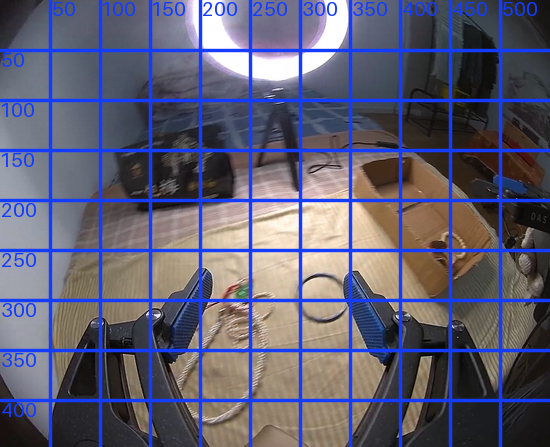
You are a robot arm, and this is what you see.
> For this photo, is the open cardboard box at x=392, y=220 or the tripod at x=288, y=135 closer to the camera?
The open cardboard box
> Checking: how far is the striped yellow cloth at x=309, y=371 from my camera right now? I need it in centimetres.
19.7 cm
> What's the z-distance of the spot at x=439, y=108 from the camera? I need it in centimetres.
135.9 cm
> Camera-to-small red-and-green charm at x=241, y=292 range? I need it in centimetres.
27.6 cm
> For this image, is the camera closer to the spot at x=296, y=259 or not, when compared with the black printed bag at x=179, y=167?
Yes
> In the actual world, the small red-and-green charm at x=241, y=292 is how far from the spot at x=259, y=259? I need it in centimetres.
5.8 cm
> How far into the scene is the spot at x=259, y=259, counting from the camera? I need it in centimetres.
31.2 cm
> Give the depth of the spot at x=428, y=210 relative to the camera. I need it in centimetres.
35.5 cm
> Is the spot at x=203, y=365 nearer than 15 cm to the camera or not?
No
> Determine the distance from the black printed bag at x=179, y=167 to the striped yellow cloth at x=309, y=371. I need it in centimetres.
38.8 cm
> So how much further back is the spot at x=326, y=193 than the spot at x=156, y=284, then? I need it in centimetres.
13.4 cm
